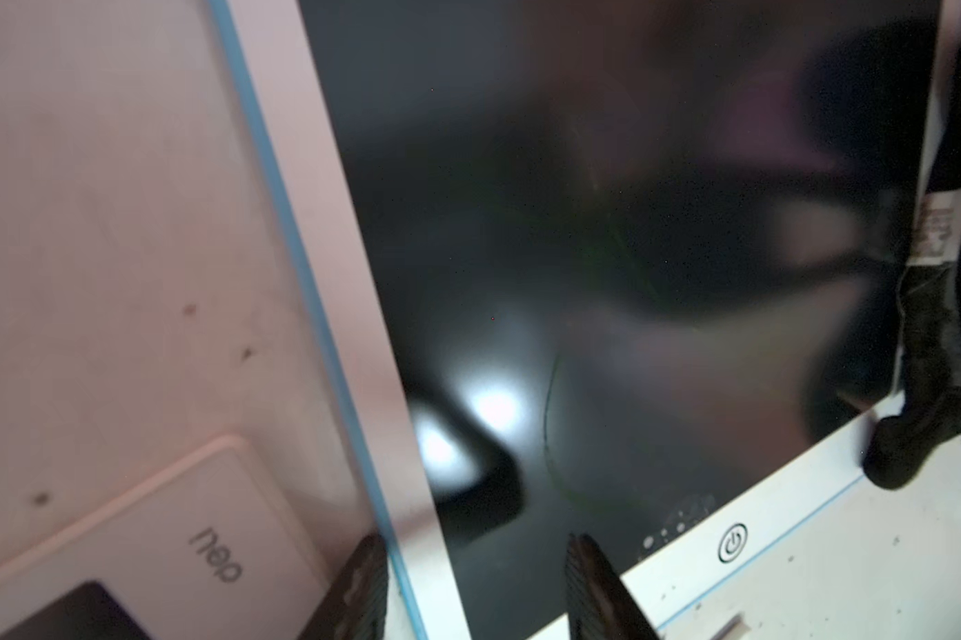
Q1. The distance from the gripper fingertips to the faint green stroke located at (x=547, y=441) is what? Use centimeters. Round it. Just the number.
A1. 3

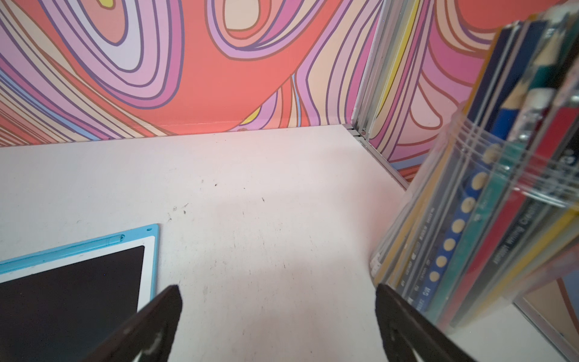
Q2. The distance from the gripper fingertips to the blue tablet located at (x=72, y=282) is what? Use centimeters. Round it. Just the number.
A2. 21

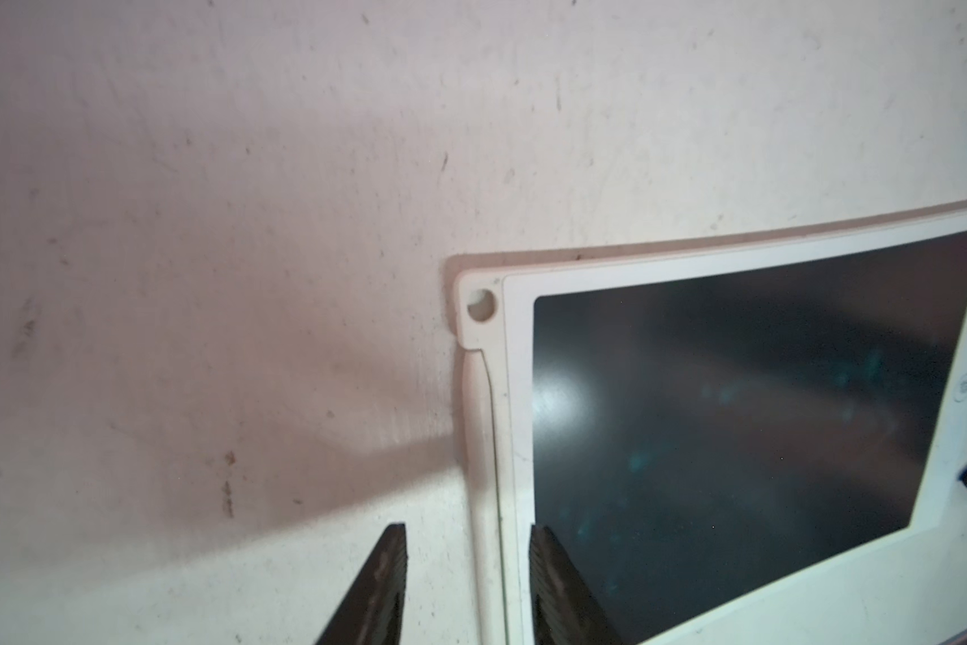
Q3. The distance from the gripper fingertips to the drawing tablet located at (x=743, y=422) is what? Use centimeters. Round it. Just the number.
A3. 12

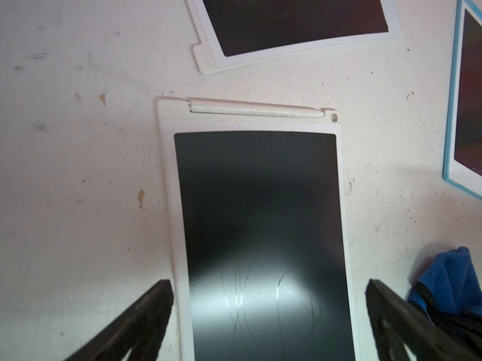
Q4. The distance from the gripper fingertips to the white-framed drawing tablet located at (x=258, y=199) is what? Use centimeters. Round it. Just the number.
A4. 7

